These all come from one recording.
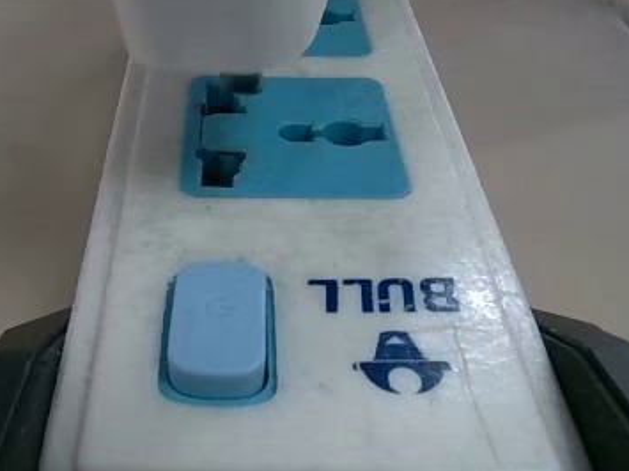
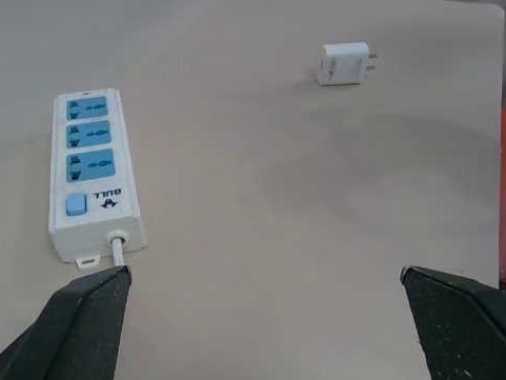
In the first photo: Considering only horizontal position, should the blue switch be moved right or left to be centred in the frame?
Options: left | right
right
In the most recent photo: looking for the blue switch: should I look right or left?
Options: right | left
left
